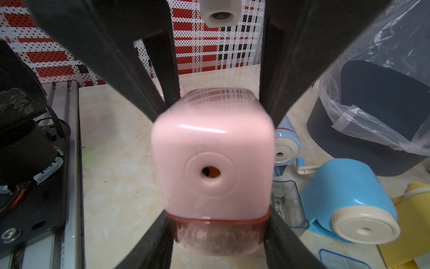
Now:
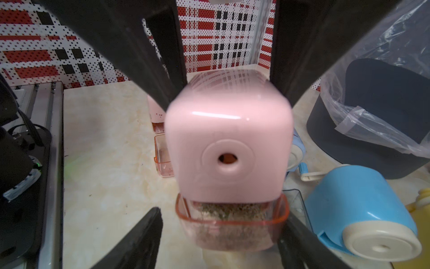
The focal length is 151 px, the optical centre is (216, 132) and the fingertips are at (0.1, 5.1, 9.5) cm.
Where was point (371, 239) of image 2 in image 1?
[355, 222]
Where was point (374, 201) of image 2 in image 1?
[360, 190]
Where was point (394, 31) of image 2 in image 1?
[382, 35]
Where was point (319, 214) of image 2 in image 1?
[312, 204]
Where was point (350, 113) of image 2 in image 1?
[346, 112]
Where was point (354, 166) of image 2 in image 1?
[344, 159]
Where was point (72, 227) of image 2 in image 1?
[90, 208]
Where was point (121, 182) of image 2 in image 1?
[133, 171]
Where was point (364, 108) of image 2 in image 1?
[359, 106]
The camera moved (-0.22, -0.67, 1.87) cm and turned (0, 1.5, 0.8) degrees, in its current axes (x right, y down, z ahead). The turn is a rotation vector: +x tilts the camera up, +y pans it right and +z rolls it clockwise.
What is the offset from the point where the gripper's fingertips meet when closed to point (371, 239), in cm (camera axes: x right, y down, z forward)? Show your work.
Match in image 1: (355, 222)
Lens distortion: small
Corrected for the turn = (355, 222) rotated by (0, -1.5, -0.8) degrees = (349, 218)
Disparity in x = 349 - 371 = -22 px
Pixels from centre = 349 - 216 = 133 px
Depth = (focal length * move right - pixels from centre * move ahead) / disparity = (151 * (-0.22) - 133 * 1.87) / (-22) = (-33.22 - 248.71) / (-22) = -281.93 / (-22) = 12.8 cm
Right of the camera: about 13.2 cm
Down from the camera: about 8.5 cm
From the fingertips = (right, down, depth) - fingertips = (13.2, 8.5, 12.8) - (0.1, 5.1, 9.5) = (13.1, 3.4, 3.3) cm
Between the fingers? no
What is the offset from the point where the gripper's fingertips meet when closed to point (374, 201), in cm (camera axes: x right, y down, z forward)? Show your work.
Match in image 1: (360, 190)
Lens distortion: small
Corrected for the turn = (360, 190) rotated by (0, -1.5, -0.8) degrees = (353, 187)
Disparity in x = 353 - 374 = -21 px
Pixels from centre = 353 - 216 = 137 px
Depth = (focal length * move right - pixels from centre * move ahead) / disparity = (151 * (-0.22) - 137 * 1.87) / (-21) = (-33.22 - 256.19) / (-21) = -289.41 / (-21) = 13.8 cm
Right of the camera: about 14.5 cm
Down from the camera: about 6.0 cm
From the fingertips = (right, down, depth) - fingertips = (14.5, 6.0, 13.8) - (0.1, 5.1, 9.5) = (14.4, 0.9, 4.3) cm
Between the fingers? no
